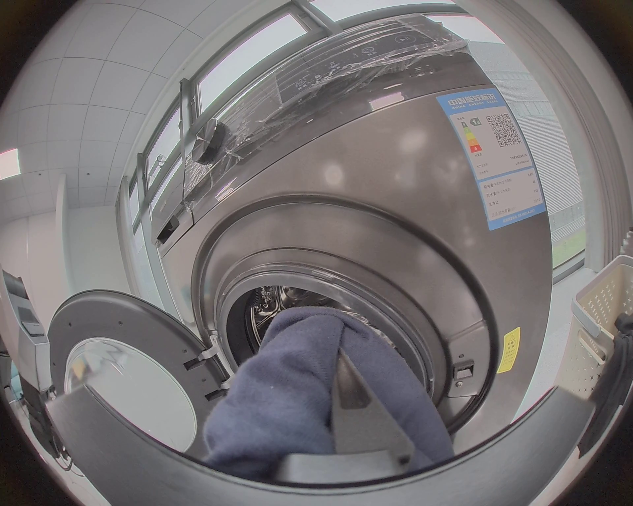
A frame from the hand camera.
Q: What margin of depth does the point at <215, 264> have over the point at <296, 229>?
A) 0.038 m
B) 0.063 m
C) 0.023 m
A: B) 0.063 m
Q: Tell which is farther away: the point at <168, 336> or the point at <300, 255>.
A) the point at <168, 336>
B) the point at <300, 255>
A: A) the point at <168, 336>
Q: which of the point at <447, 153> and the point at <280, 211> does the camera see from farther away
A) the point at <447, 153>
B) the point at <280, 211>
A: B) the point at <280, 211>
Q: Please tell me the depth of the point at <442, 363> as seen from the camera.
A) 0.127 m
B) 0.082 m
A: A) 0.127 m
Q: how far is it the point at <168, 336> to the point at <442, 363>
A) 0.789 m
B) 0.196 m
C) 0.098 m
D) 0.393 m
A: D) 0.393 m
